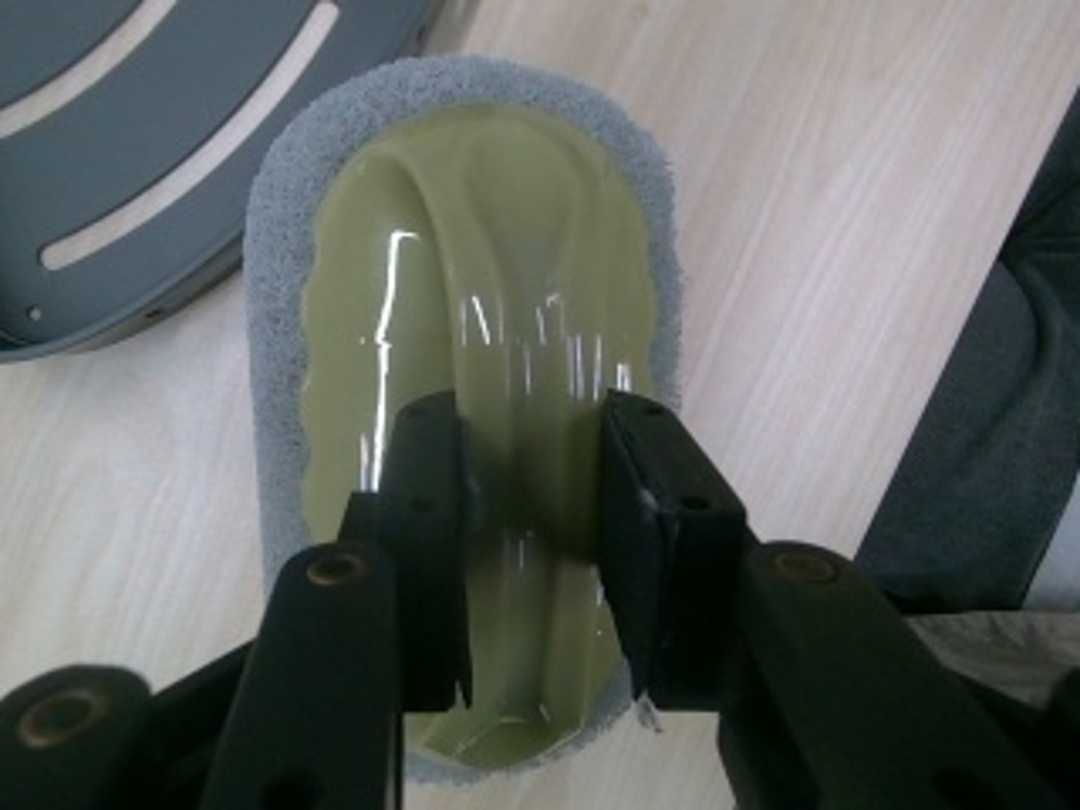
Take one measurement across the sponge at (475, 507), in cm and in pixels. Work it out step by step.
Physical span: about 11.3 cm
Opposite edges: (451, 57), (489, 768)
Span in pixels = sqrt((489 - 451)^2 + (768 - 57)^2) = 712 px
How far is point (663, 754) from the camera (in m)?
0.262
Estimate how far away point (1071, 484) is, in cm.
33.5
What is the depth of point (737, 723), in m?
0.075
